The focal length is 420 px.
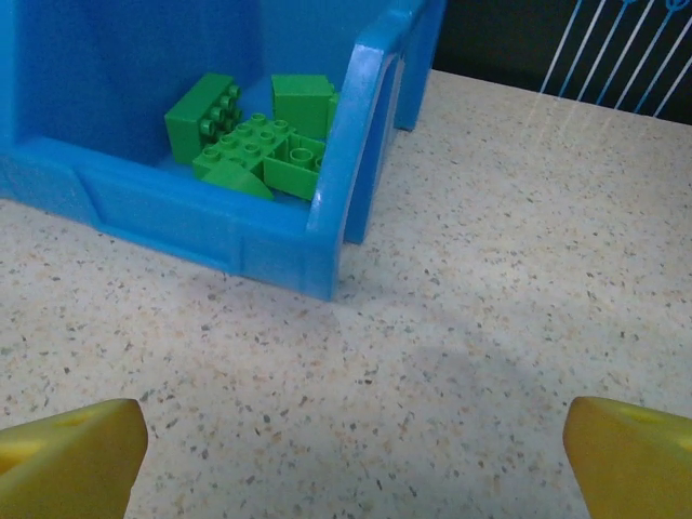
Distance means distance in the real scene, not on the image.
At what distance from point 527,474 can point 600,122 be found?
1.090ft

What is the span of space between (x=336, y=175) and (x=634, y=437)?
108 millimetres

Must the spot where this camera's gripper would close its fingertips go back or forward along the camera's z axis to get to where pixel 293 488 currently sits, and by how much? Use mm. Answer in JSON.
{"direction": "forward", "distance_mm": 52}

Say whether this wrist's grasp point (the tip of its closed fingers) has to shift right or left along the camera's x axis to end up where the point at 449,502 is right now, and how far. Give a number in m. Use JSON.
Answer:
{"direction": "right", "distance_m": 0.034}

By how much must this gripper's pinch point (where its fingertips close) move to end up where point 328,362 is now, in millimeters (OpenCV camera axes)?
(-10, 8, 87)

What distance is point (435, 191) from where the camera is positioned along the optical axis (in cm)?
27.3

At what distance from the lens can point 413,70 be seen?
0.933 ft

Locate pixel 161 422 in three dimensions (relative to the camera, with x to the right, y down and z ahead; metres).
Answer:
(-0.069, 0.059, 0.156)

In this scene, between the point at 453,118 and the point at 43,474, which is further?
the point at 453,118

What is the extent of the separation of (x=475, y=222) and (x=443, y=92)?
180 millimetres

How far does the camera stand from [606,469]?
80 mm

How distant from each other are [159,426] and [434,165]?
0.230 m

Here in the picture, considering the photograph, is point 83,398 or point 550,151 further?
point 550,151

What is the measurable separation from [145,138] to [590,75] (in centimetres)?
40.2

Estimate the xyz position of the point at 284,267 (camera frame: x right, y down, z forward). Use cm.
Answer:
(-2.5, 0.1, 16.6)

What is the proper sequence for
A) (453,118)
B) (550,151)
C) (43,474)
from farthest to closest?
(453,118), (550,151), (43,474)

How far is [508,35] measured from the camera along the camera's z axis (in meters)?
0.401

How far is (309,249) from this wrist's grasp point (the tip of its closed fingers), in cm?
7.4

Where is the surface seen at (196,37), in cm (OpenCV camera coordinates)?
(-9.4, -14.0, 26.0)

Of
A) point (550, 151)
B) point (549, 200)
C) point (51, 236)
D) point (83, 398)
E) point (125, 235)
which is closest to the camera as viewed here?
point (83, 398)

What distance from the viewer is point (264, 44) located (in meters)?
0.335

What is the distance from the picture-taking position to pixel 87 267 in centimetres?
20.3

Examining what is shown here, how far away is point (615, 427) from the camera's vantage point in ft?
0.254

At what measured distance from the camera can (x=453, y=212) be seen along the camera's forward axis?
10.23 inches

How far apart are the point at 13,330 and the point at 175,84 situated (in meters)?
0.161

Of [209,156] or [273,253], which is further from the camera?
[209,156]

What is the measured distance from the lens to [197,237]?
0.568 feet
